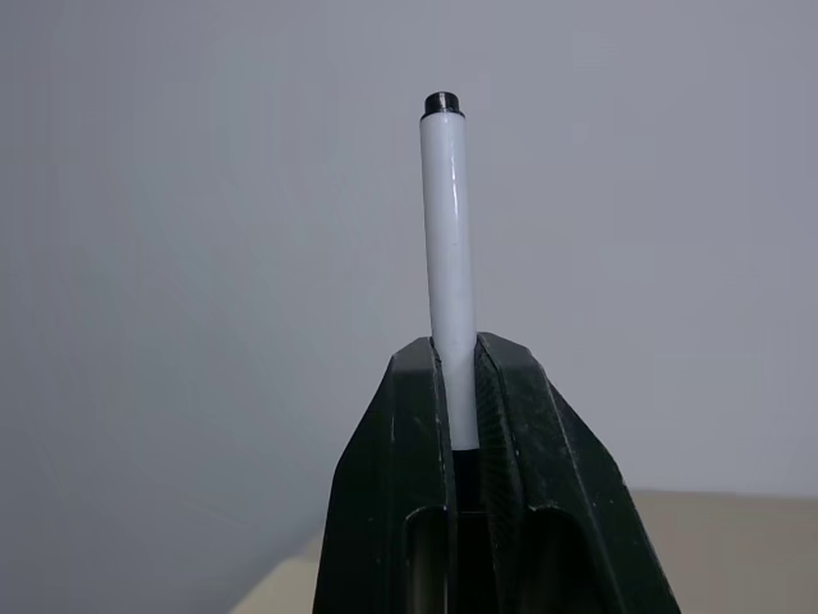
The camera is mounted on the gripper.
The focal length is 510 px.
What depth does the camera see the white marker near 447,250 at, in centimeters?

9.5 centimeters

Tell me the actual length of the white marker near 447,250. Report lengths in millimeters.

66 millimeters

